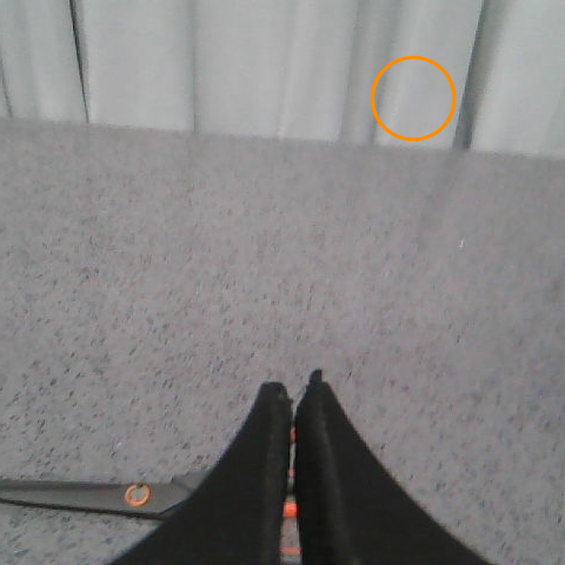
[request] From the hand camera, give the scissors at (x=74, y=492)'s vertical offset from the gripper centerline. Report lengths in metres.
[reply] down: 0.120 metres
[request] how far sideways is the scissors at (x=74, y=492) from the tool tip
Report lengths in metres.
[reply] left: 0.099 metres
